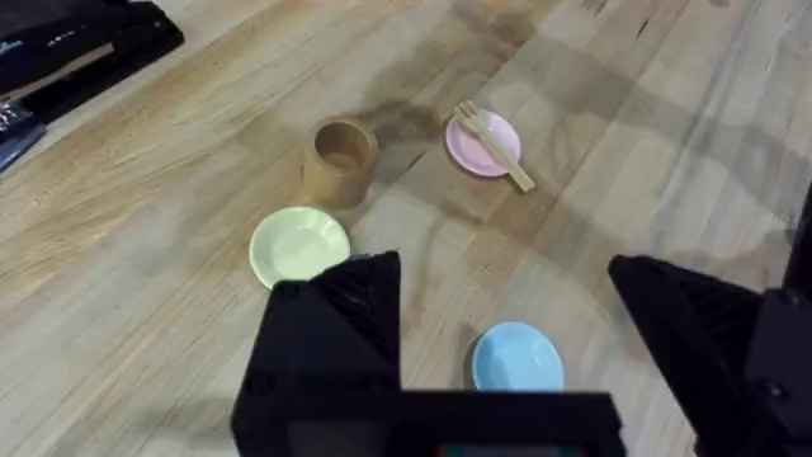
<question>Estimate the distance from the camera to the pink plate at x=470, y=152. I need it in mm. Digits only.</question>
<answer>462</answer>
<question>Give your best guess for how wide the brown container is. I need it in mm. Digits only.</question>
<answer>54</answer>
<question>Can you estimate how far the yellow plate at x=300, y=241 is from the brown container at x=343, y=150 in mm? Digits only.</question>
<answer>88</answer>
